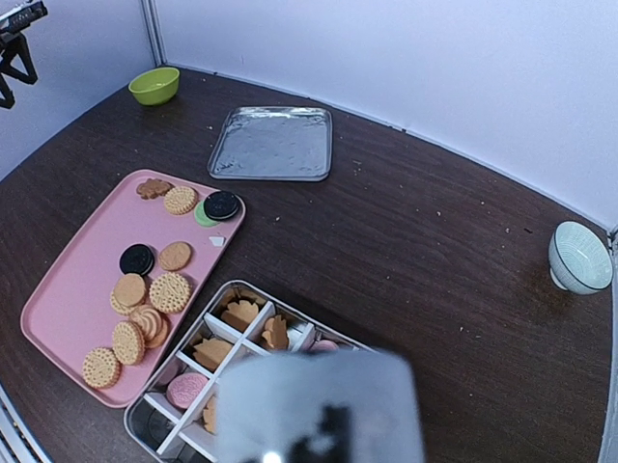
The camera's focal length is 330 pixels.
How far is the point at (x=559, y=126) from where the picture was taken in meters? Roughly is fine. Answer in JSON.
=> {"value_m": 0.41}
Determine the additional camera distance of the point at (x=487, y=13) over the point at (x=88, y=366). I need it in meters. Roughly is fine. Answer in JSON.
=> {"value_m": 0.09}
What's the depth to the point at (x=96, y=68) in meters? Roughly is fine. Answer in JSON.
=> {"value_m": 0.62}
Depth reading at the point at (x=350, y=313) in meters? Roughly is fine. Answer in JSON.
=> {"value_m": 0.35}
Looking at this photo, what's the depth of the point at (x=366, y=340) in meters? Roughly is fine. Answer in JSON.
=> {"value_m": 0.33}
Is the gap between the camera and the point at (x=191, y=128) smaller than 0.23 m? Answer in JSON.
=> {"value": false}
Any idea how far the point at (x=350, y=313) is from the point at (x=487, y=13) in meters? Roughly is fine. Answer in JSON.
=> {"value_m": 0.47}
